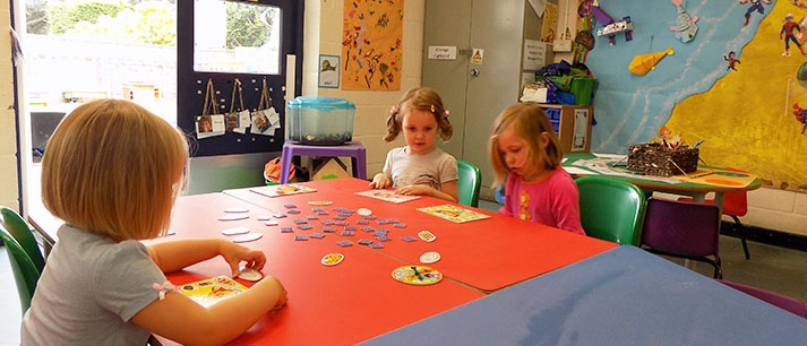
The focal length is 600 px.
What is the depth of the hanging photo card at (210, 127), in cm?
419.5
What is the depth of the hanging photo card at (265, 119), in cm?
450.0
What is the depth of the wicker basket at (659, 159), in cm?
304.7
